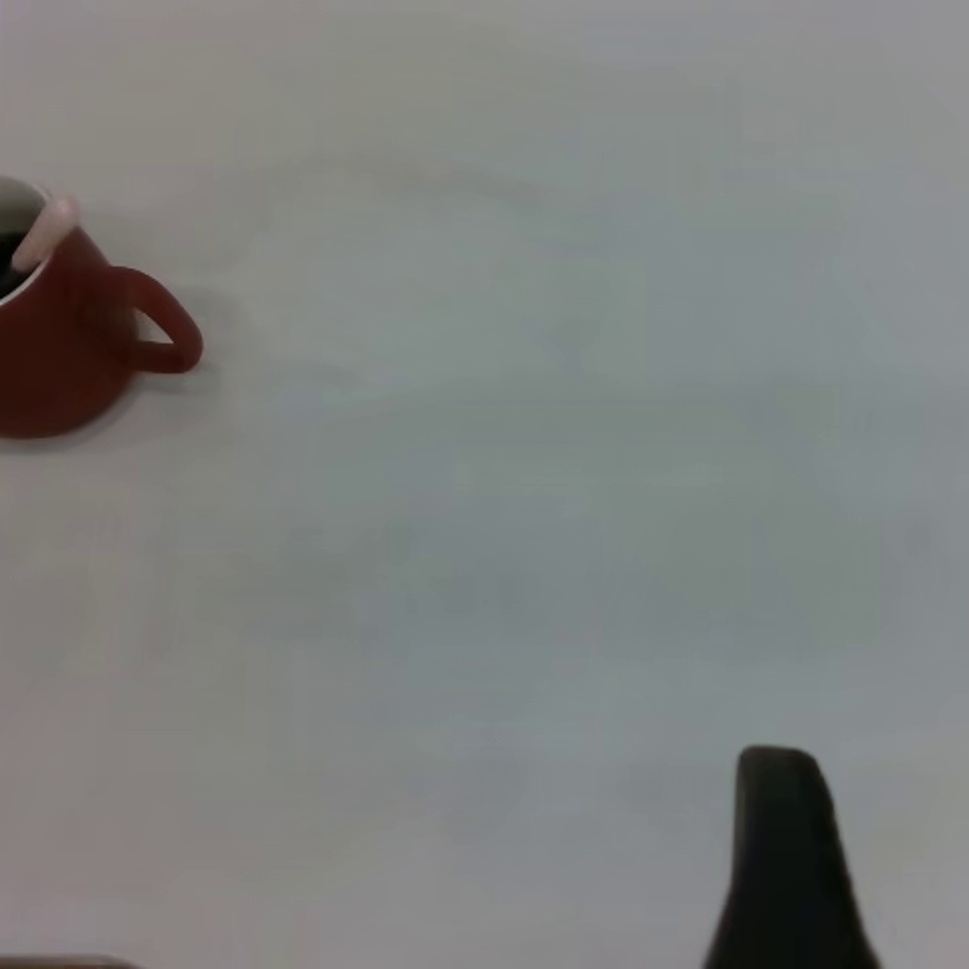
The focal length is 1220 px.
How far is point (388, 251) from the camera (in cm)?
61.7
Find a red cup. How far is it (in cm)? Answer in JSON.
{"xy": [37, 344], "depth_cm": 50.8}
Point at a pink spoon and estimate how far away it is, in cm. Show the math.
Position in the image: (43, 237)
Edges: (12, 267), (73, 202)
Size in the image = √((73 - 12)² + (267 - 202)²) = 89 px
Physical size ≈ 3.6 cm
Depth = focal length · physical size / size in the image = 1220 · 3.6 / 89 = 49.3 cm
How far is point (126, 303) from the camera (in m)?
0.53
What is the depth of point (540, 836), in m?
0.48
